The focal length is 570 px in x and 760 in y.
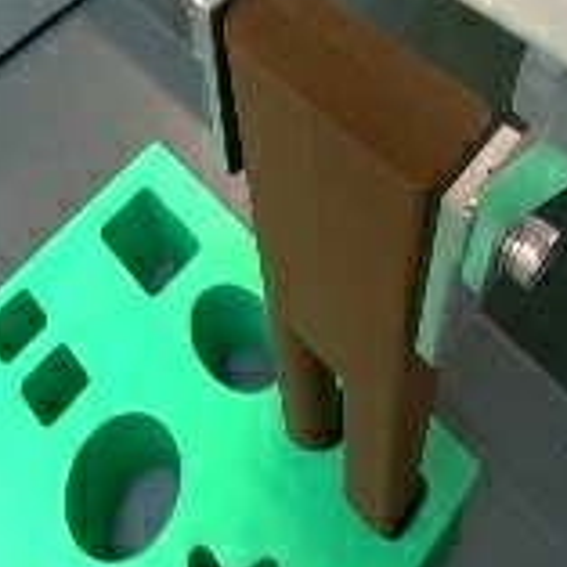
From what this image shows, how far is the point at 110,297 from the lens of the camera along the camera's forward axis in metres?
0.296

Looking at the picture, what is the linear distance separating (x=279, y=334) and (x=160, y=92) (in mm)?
287

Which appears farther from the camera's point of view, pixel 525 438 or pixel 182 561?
pixel 525 438

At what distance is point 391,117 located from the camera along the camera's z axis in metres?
0.115

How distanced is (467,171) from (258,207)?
2.59 inches

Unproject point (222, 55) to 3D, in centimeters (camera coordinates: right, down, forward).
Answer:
(-1.5, -4.2, 14.3)

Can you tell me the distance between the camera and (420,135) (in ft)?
0.368

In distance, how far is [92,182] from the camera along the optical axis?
0.406m

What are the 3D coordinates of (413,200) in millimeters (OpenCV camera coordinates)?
(25, -12, 109)

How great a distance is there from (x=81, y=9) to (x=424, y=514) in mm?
432

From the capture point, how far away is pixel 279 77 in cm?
12.5

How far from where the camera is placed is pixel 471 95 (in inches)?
4.52

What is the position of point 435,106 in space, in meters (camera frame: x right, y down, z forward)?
(0.031, -0.027, 0.115)

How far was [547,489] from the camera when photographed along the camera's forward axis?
0.274 m

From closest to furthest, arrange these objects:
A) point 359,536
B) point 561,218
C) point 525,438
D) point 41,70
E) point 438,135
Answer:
point 438,135 < point 359,536 < point 561,218 < point 525,438 < point 41,70

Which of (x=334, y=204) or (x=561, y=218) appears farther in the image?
(x=561, y=218)

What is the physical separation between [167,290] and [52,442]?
0.078 metres

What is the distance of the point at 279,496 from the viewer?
239 millimetres

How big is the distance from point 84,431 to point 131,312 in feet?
0.168

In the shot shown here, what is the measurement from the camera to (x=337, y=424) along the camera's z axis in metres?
0.243

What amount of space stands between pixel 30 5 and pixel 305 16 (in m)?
0.429

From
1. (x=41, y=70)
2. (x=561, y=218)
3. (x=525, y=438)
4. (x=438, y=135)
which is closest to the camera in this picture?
(x=438, y=135)

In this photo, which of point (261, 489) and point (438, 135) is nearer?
point (438, 135)
